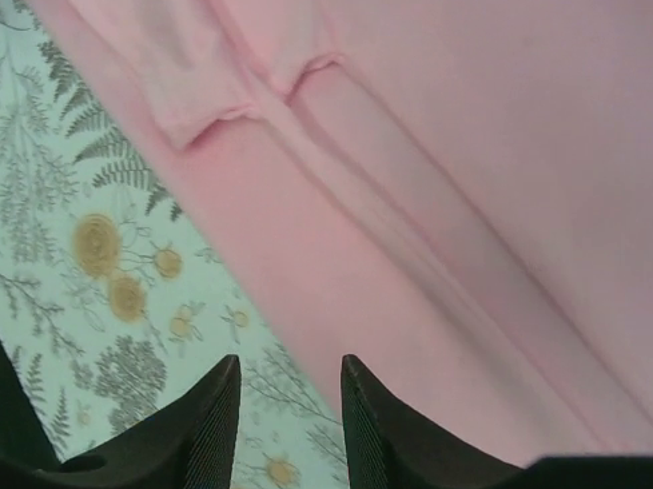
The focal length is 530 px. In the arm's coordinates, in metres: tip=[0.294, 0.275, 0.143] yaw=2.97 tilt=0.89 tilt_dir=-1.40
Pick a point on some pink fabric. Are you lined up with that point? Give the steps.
Pink fabric: pixel (452, 173)
Where the gripper would land if lowered vertically: (387, 326)
Gap right in the picture ≈ 0.031 m
Gap up in the picture ≈ 0.074 m
Picture right, in the arm's axes = (cos(yaw), sin(yaw)) = (cos(2.97), sin(2.97)) = (-0.985, 0.171)
Picture up, in the arm's axes = (-sin(yaw), cos(yaw)) = (-0.171, -0.985)
Move = gap right · picture right + gap up · picture up = 0.031 · (-0.985, 0.171) + 0.074 · (-0.171, -0.985) = (-0.043, -0.068) m
Target = tip + move = (0.294, 0.275) + (-0.043, -0.068) = (0.251, 0.207) m
Length of the move = √((-0.043)² + (-0.068)²) = 0.080 m
Lined up (within 0.02 m)? 0.080 ≥ 0.02, so no
